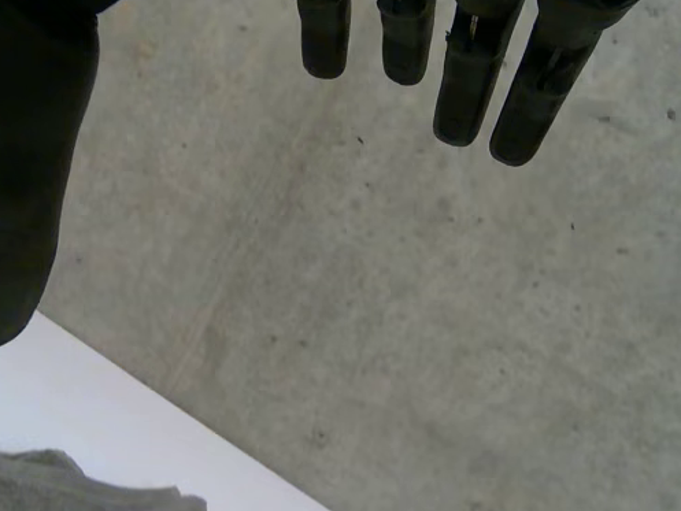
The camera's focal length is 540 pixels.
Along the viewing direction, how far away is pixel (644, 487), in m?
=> 0.607 m
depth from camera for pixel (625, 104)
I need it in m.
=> 0.616 m
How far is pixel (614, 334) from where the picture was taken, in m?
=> 0.615 m
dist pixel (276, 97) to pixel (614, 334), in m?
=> 0.488 m
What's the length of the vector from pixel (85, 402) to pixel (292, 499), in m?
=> 0.280 m
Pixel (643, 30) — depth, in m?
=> 0.613 m
